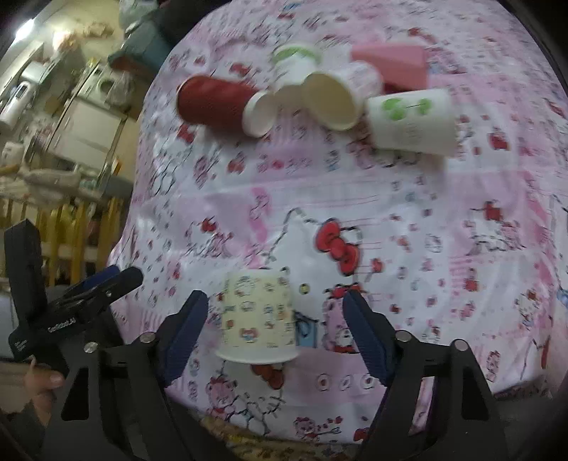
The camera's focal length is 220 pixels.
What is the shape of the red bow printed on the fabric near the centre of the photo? A bow with two rounded loops
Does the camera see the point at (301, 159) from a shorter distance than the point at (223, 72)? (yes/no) yes
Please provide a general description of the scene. A pale pink printed cloth with floral patterns and red bows covers most of the surface in view. Several small tapered objects in red, pink, white and green lie near the far side, and another patterned one stands between the dark gripper fingers. Part of a black mechanical device and a person's hand appear on the left.
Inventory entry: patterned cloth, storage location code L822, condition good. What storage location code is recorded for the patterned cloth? L822
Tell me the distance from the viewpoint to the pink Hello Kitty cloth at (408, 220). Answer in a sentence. The pink Hello Kitty cloth at (408, 220) sits about 17.3 cm away.
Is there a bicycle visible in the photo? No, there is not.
